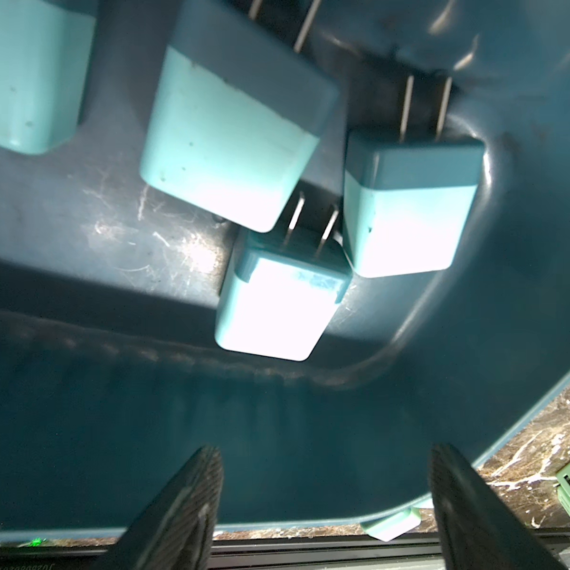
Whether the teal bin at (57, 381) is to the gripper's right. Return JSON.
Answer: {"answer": false}
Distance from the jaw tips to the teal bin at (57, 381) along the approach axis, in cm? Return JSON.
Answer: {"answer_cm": 3}
